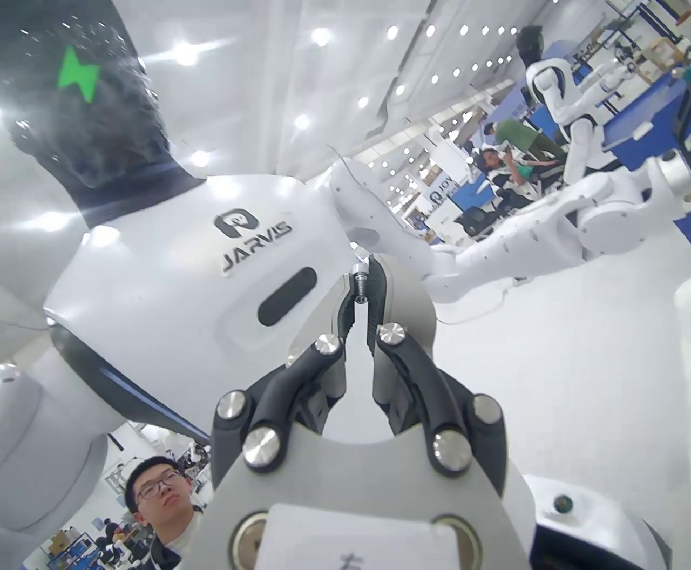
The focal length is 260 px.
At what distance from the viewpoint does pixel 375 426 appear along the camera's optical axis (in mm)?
277

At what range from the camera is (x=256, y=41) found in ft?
8.857

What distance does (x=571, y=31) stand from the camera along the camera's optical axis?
4295 millimetres

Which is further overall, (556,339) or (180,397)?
(556,339)

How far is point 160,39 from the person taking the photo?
2.195m

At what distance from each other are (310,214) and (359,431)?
9.18 inches

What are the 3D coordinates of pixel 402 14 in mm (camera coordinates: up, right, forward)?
(3520, 588, 3412)

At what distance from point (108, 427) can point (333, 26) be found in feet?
13.906

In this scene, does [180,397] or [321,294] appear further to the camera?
[321,294]

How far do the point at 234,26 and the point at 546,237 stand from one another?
3.587m

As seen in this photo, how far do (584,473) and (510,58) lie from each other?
25.329ft

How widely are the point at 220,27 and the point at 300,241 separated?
138.83 inches

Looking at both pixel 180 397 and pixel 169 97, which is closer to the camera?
pixel 180 397

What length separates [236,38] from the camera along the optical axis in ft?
8.427

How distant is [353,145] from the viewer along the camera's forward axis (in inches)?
200.78

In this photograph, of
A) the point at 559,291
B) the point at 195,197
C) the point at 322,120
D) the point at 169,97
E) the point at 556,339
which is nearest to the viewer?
the point at 195,197

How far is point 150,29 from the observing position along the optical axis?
2.091 meters

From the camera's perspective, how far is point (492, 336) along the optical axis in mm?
2048

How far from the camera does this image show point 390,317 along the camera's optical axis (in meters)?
0.101

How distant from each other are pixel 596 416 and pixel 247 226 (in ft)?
5.226

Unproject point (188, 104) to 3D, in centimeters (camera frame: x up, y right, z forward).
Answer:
(190.5, -197.9, 281.2)

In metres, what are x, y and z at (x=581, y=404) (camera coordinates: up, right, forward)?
(-0.638, 1.046, 1.174)

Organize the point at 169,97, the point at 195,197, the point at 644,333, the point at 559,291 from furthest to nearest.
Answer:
the point at 169,97, the point at 559,291, the point at 644,333, the point at 195,197
